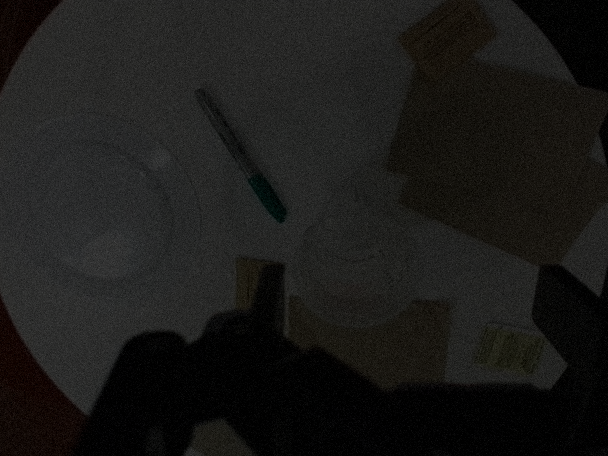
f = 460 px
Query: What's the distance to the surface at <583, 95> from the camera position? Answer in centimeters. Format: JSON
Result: {"estimate_cm": 37.5}
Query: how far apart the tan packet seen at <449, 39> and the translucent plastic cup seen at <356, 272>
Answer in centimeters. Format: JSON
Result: {"estimate_cm": 20.5}
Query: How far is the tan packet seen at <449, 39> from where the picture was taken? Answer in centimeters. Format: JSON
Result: {"estimate_cm": 36.4}
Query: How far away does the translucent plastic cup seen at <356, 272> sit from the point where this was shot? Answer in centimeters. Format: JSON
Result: {"estimate_cm": 40.2}
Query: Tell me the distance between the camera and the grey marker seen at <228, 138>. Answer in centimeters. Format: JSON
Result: {"estimate_cm": 40.5}
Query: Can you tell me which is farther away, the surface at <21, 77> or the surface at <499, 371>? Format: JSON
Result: {"estimate": "surface at <499, 371>"}
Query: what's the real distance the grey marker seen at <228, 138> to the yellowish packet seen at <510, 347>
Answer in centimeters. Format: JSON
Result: {"estimate_cm": 34.3}
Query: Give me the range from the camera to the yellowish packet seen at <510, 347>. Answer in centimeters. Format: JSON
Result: {"estimate_cm": 46.2}
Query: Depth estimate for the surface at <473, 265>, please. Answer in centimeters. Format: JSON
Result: {"estimate_cm": 43.8}
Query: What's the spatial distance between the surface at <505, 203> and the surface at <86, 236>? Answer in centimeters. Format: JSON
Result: {"estimate_cm": 39.4}
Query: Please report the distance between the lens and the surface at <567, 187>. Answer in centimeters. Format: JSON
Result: {"estimate_cm": 40.0}
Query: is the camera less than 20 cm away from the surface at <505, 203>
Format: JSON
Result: {"estimate": false}
